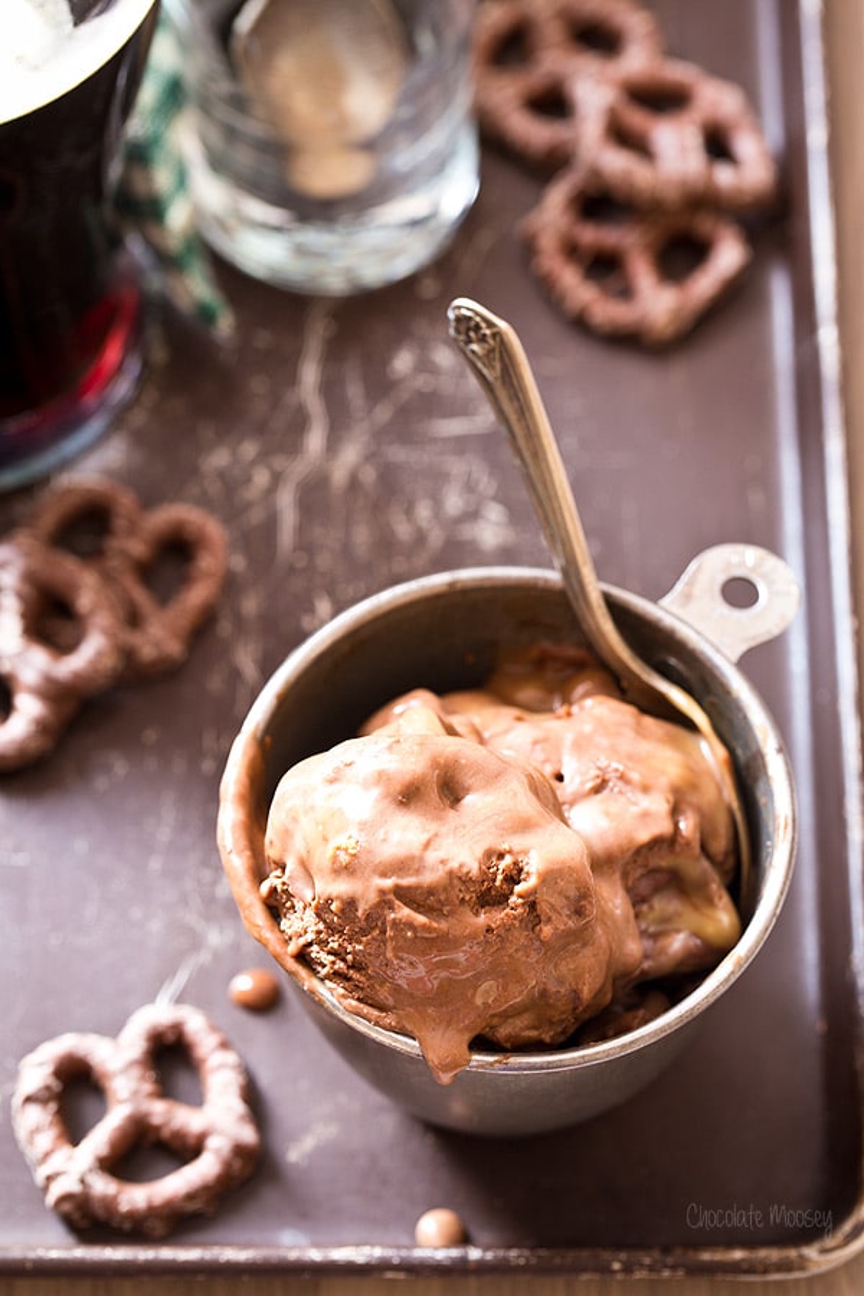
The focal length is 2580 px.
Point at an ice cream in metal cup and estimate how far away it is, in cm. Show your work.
Position in the image: (465, 657)
Edge pixels: (379, 1089), (703, 553)
Apparent span = √((703 - 379)² + (1089 - 553)²) = 626 px
Real span ≈ 10.4 cm
Depth = focal length × real span / apparent span = 2580 × 10.4 / 626 = 42.9 cm
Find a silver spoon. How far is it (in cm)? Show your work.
Position in the image: (569, 534)
Edge pixels: (457, 301), (746, 902)
Apparent span = √((746 - 457)² + (902 - 301)²) = 667 px
Real span ≈ 11.1 cm
Depth = focal length × real span / apparent span = 2580 × 11.1 / 667 = 42.9 cm
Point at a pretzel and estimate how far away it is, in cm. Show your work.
Position in the image: (136, 1123)
Edge pixels: (20, 1141), (248, 1103)
Apparent span = √((248 - 20)² + (1141 - 1103)²) = 231 px
Real span ≈ 4.0 cm
Depth = focal length × real span / apparent span = 2580 × 4.0 / 231 = 44.7 cm
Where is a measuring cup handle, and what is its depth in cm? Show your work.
Position in the image: (720, 591)
Edge pixels: (660, 599), (799, 596)
Apparent span = √((799 - 660)² + (599 - 596)²) = 139 px
Real span ≈ 2.4 cm
Depth = focal length × real span / apparent span = 2580 × 2.4 / 139 = 44.5 cm
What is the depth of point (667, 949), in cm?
41.2
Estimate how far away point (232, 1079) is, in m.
0.45
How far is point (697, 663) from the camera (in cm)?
43.0
